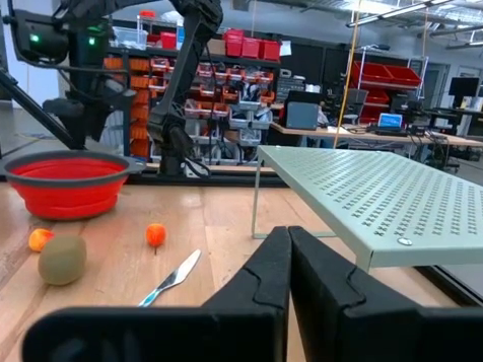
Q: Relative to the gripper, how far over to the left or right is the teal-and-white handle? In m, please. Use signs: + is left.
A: 0.13
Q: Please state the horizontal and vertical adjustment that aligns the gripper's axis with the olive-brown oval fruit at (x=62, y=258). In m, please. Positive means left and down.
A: (0.23, 0.15)
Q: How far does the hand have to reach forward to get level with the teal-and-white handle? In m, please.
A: 0.20
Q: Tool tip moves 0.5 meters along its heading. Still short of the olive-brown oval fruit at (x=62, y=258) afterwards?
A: no
